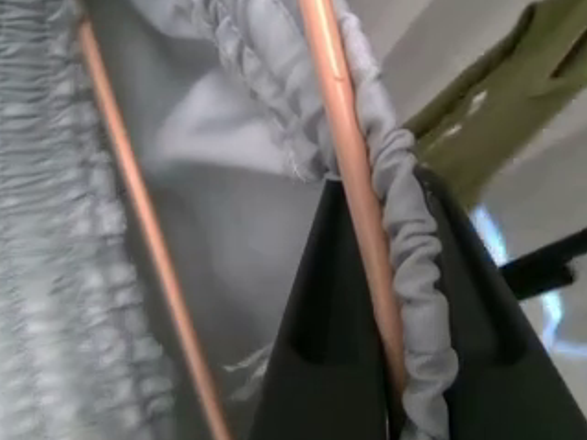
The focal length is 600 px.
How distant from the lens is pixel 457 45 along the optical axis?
119.0cm

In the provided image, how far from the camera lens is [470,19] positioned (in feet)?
3.708

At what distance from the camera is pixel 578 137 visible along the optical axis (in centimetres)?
111.6

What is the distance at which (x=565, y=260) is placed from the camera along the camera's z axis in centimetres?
54.7

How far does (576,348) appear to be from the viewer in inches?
57.92

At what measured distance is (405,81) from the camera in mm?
1340

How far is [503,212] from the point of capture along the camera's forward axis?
140.1 centimetres

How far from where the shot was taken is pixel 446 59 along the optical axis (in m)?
1.231
